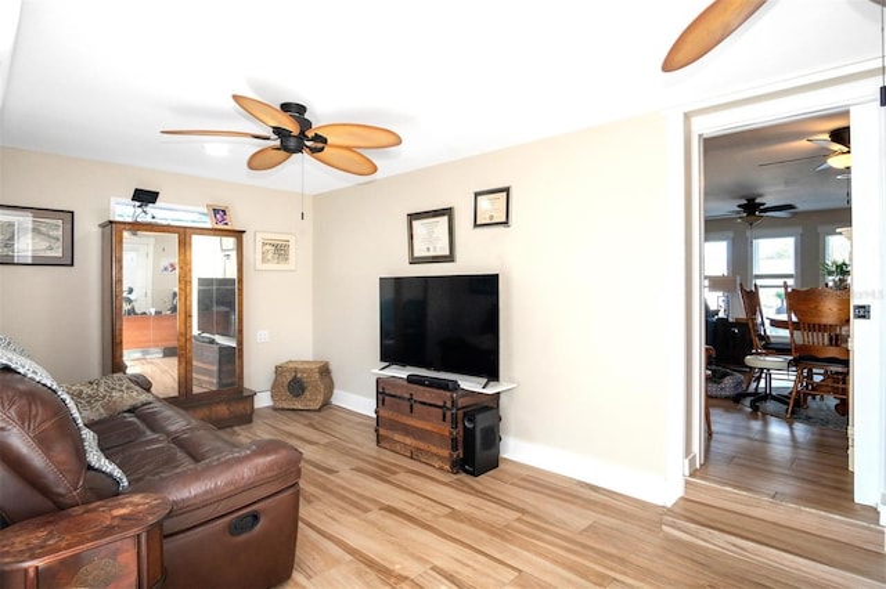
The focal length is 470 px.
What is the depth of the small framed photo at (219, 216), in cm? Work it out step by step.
Endpoints: (208, 216), (231, 216)
Physical span ≈ 22.8 cm
Span in pixels = 231 - 208 = 23 px
Depth = focal length * physical span / span in pixels = 470 * 22.8 / 23 = 465.9 cm
